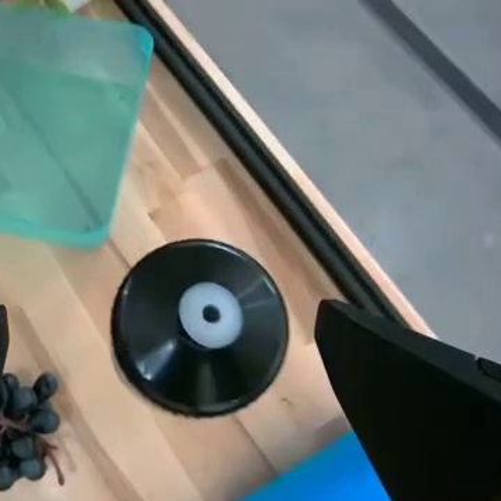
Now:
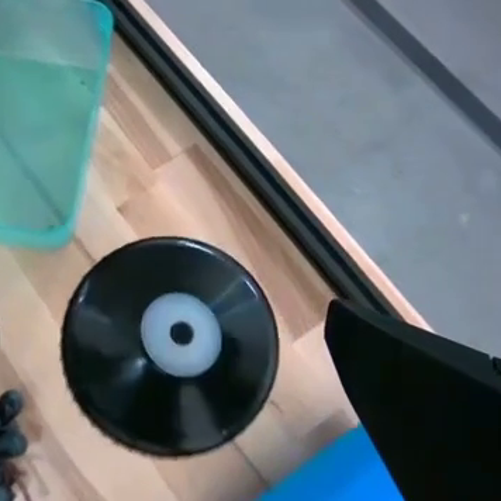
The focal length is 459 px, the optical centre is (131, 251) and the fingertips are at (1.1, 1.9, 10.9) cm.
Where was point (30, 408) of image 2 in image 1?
[62, 391]
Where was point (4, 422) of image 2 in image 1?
[40, 401]
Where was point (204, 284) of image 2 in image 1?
[231, 279]
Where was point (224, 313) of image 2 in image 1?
[247, 304]
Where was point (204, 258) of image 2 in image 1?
[231, 257]
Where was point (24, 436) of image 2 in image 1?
[57, 415]
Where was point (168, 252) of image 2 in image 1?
[199, 250]
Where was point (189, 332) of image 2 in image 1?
[218, 313]
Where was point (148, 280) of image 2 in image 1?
[184, 271]
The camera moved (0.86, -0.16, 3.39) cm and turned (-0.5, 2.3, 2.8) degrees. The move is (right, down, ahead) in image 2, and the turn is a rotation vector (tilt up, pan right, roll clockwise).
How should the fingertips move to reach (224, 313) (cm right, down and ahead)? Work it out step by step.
Match in image 1: (247, 304)
Lens distortion: small, but the parallax is too slight for a reliable depth
Depth by eye ≈ 12.5 cm
Right of the camera = (x − centre x) × depth / focal length = (224 − 131) × 12.5 / 459 = 2.5 cm
Down from the camera = (y − centre y) × depth / focal length = (313 − 251) × 12.5 / 459 = 1.7 cm
Offset = (right, down, depth) − fingertips = (2.5, 1.7, 12.5) − (1.1, 1.9, 10.9) = (1.4, -0.2, 1.6) cm
Is that point where the fingertips would close? no
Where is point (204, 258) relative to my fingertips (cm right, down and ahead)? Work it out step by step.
Match in image 1: (231, 257)
Lens distortion: small
Without the rotation = (231, 257) rotated by (0.5, -2.3, -2.8) degrees = (212, 249)
Disparity in y = 249 − 258 = -9 px, too small to triangulate
Depth by eye ≈ 13.5 cm
Right of the camera = (x − centre x) × depth / focal length = (204 − 131) × 13.5 / 459 = 2.1 cm
Down from the camera = (y − centre y) × depth / focal length = (258 − 251) × 13.5 / 459 = 0.2 cm
Offset = (right, down, depth) − fingertips = (2.1, 0.2, 13.5) − (1.1, 1.9, 10.9) = (1.0, -1.7, 2.6) cm
Is that point where the fingertips would close? no
